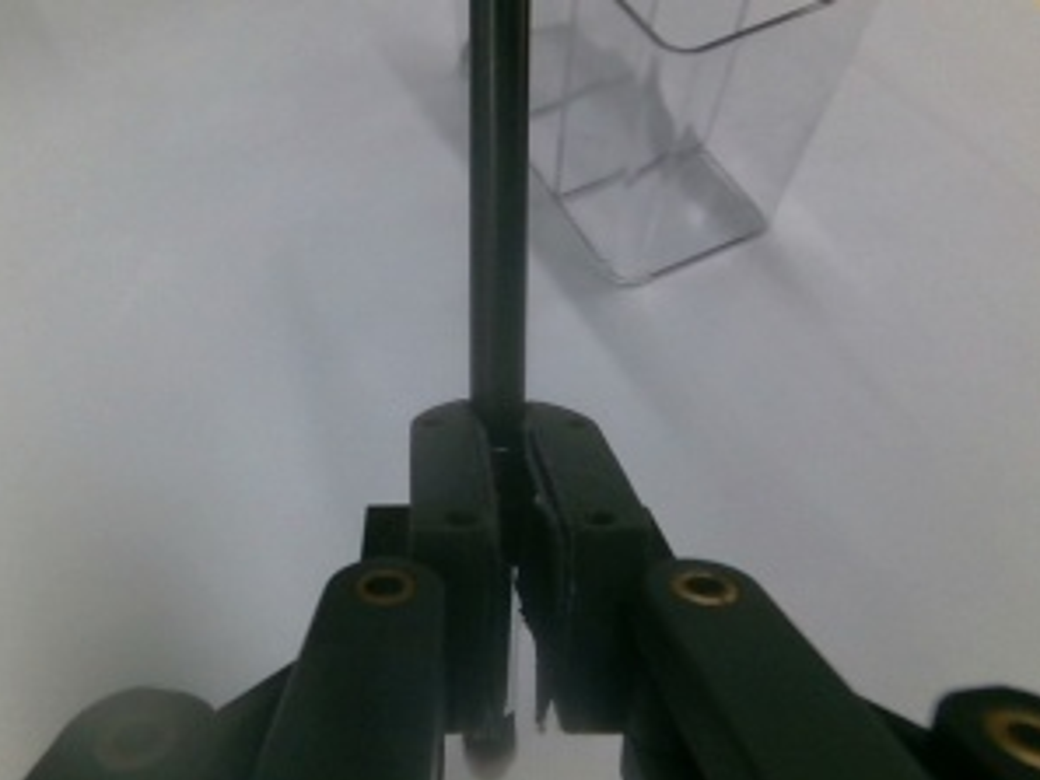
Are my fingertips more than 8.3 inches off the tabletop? No
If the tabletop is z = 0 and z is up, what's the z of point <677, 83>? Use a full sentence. Measured up from the tabletop, point <677, 83> is at 3 inches.
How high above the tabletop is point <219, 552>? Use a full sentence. Measured up from the tabletop, point <219, 552> is at 0 inches.
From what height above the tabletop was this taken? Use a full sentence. The camera is 8 inches above the tabletop.
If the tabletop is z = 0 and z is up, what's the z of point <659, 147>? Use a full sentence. Relative to the tabletop, the height of point <659, 147> is 2 inches.
